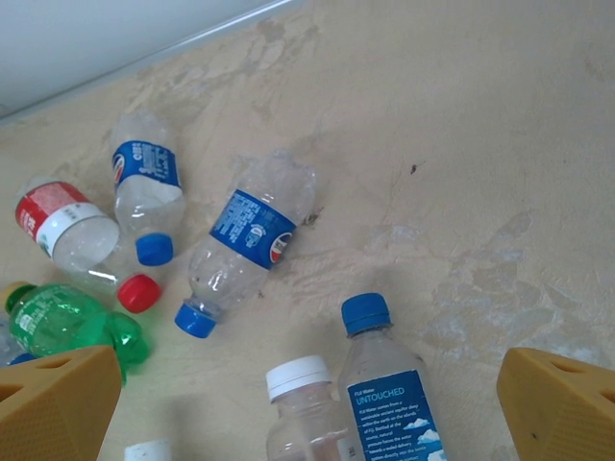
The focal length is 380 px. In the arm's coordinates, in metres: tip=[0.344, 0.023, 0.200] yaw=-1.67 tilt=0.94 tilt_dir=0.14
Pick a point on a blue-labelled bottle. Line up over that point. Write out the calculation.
Blue-labelled bottle: pixel (385, 396)
Going straight down, the gripper lands at: (383, 384)
Gap right in the image ≈ 0.001 m
Gap up in the image ≈ -0.006 m
Image right, in the arm's axes = (cos(yaw), sin(yaw)) = (cos(-1.67), sin(-1.67)) = (-0.099, -0.995)
Image up, in the arm's axes = (-sin(yaw), cos(yaw)) = (0.995, -0.099)
Move = gap right * image right + gap up * image up = 0.001 * (-0.099, -0.995) + (-0.006) * (0.995, -0.099) = (-0.006, 0.000) m
Goal = tip + move = (0.344, 0.023) + (-0.006, 0.000) = (0.338, 0.023) m
Length of the move = sqrt((-0.006)^2 + 0.000^2) = 0.006 m
Lined up before moving (within 0.02 m)? 0.006 < 0.02, so yes
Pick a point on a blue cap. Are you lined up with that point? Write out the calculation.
Blue cap: pixel (363, 311)
Going straight down, the gripper lands at: (383, 384)
Gap right in the image ≈ -0.011 m
Gap up in the image ≈ 0.043 m
Image right, in the arm's axes = (cos(yaw), sin(yaw)) = (cos(-1.67), sin(-1.67)) = (-0.099, -0.995)
Image up, in the arm's axes = (-sin(yaw), cos(yaw)) = (0.995, -0.099)
Move = gap right * image right + gap up * image up = -0.011 * (-0.099, -0.995) + 0.043 * (0.995, -0.099) = (0.044, 0.007) m
Goal = tip + move = (0.344, 0.023) + (0.044, 0.007) = (0.388, 0.030) m
Length of the move = sqrt(0.044^2 + 0.007^2) = 0.045 m
Lined up (within 0.02 m)? 0.045 >= 0.02, so no
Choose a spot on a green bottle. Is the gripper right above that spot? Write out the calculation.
Green bottle: pixel (56, 319)
Going straight down, the gripper lands at: (383, 384)
Gap right in the image ≈ -0.257 m
Gap up in the image ≈ 0.050 m
Image right, in the arm's axes = (cos(yaw), sin(yaw)) = (cos(-1.67), sin(-1.67)) = (-0.099, -0.995)
Image up, in the arm's axes = (-sin(yaw), cos(yaw)) = (0.995, -0.099)
Move = gap right * image right + gap up * image up = -0.257 * (-0.099, -0.995) + 0.050 * (0.995, -0.099) = (0.075, 0.251) m
Goal = tip + move = (0.344, 0.023) + (0.075, 0.251) = (0.419, 0.274) m
Length of the move = sqrt(0.075^2 + 0.251^2) = 0.262 m
Lined up (within 0.02 m)? 0.262 >= 0.02, so no
